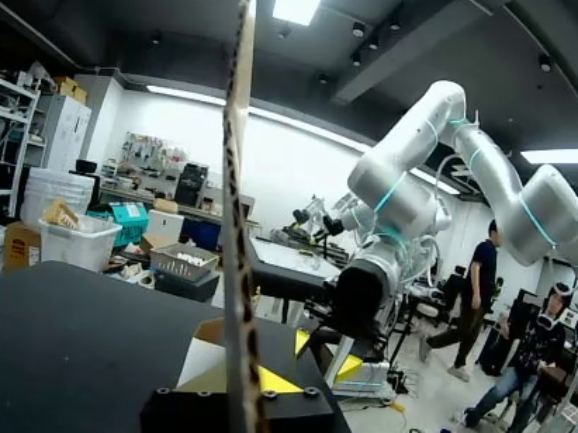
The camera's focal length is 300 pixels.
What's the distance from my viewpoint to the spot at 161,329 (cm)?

The z-distance from the camera to the spot at 161,329 is 45.9 centimetres.

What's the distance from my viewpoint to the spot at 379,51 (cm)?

The z-distance from the camera to the spot at 379,51 is 286.0 centimetres.

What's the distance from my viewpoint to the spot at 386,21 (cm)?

The z-distance from the camera to the spot at 386,21 is 257.4 centimetres.

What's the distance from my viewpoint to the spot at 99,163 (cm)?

The z-distance from the camera to the spot at 99,163 is 426.4 centimetres.

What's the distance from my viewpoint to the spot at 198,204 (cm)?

The z-distance from the camera to the spot at 198,204 is 454.8 centimetres.

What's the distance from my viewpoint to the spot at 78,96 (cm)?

The z-distance from the camera to the spot at 78,96 is 333.3 centimetres.

